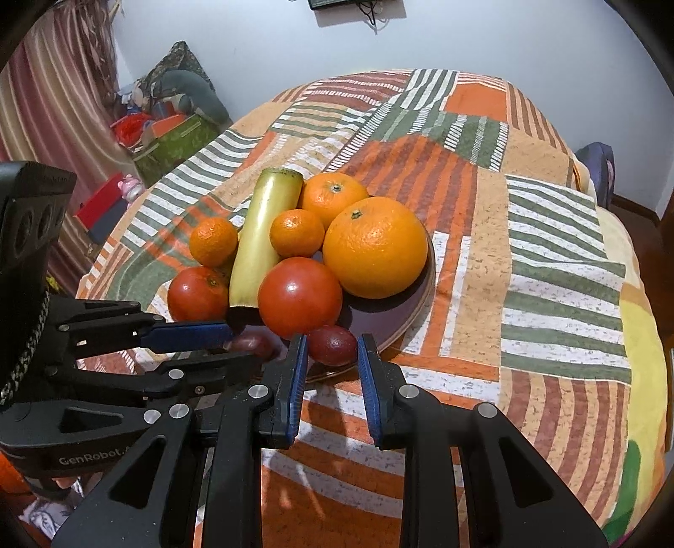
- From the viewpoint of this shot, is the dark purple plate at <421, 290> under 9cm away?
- Nope.
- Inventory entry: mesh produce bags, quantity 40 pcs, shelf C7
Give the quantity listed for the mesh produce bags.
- 40 pcs
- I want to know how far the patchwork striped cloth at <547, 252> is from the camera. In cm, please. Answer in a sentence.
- It's 15.7cm away.
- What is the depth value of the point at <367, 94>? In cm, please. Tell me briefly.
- 41.1cm.
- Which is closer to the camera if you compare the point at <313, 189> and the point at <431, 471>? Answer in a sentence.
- The point at <431, 471> is closest.
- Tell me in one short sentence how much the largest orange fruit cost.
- I can't tell its price from the photo.
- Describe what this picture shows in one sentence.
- A black gripper with blue-lined jaws is in front of a dark plate of orange and red round produce and a pale green cylindrical item, set on a patchwork striped cloth in a room.
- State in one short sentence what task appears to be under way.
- The gripper seems to be reaching for a small dark red round item at the edge of a plate of produce.
